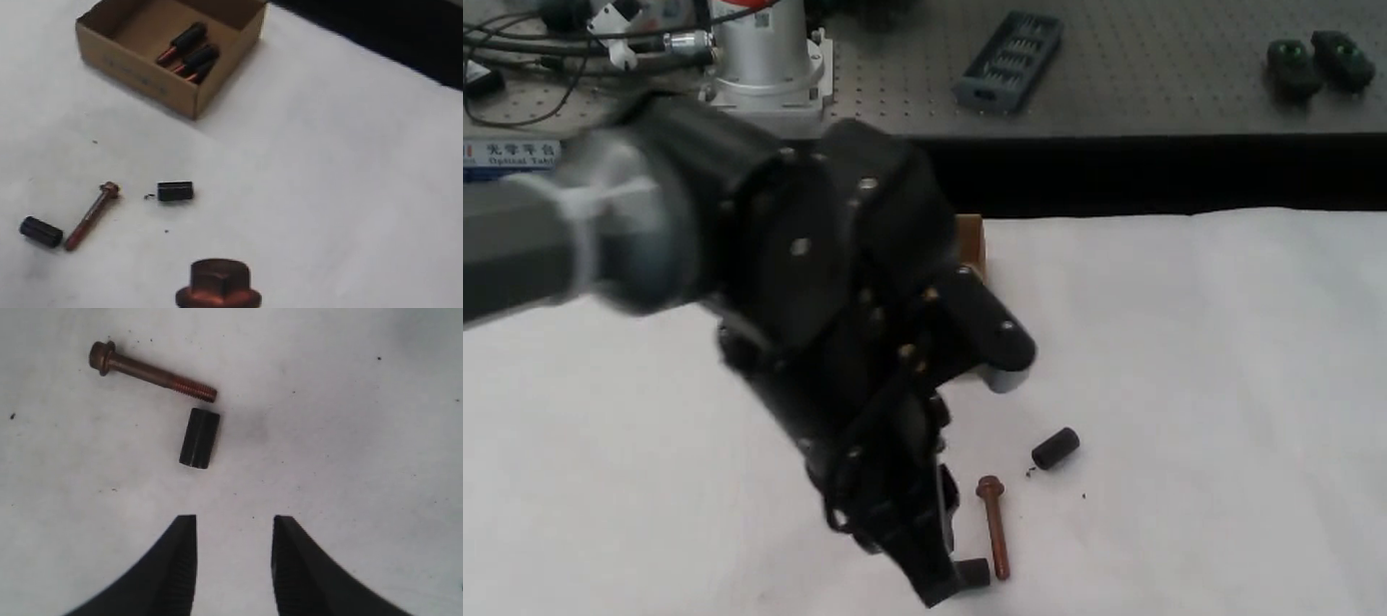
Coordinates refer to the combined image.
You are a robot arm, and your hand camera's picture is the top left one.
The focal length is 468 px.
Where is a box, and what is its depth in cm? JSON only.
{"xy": [132, 76], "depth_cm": 51.4}
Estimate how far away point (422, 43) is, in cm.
57.2
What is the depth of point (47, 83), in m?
0.536
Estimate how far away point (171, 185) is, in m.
0.470
